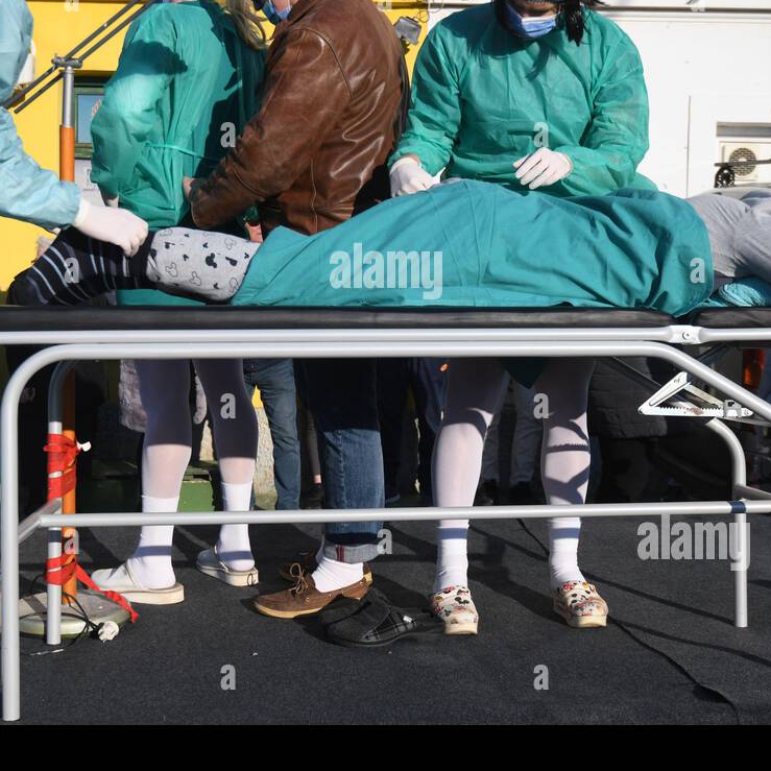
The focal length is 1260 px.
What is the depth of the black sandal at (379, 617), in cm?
291.8
